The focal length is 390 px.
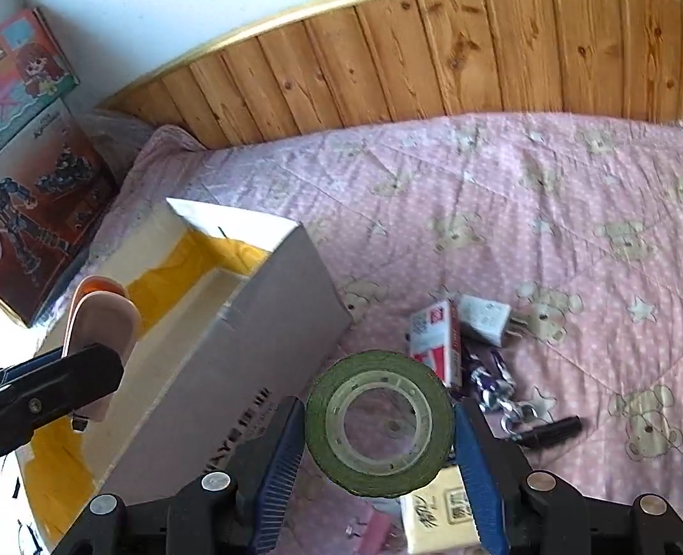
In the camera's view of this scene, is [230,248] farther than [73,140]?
No

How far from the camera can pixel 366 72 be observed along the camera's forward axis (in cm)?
55.4

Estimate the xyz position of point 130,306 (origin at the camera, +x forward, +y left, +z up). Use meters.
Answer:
(0.137, 0.082, -0.010)

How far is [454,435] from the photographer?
10.6cm

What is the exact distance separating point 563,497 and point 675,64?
1.904ft

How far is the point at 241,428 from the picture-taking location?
0.28m

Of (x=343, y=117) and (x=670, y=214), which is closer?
(x=670, y=214)

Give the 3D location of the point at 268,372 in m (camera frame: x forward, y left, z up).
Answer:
(0.289, 0.056, -0.071)

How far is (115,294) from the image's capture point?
0.431ft

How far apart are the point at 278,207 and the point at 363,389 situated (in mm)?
452

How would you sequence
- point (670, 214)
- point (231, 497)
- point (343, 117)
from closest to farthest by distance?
point (231, 497)
point (670, 214)
point (343, 117)

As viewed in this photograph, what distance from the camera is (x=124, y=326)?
13.5cm

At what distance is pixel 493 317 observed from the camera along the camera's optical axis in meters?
0.28

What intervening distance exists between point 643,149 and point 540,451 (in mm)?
408

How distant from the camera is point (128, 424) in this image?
36.9 cm

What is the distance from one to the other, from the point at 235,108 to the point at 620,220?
26.50 inches

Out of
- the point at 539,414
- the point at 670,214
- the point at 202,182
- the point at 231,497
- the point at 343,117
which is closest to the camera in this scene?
the point at 231,497

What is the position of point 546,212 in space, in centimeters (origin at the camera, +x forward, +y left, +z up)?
(35.9, -20.7, 6.9)

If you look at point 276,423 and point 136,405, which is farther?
point 136,405

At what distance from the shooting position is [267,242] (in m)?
0.33

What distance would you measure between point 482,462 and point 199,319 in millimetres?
407

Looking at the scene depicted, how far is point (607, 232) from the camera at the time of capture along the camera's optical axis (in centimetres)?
31.7

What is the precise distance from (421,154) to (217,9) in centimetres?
44.2
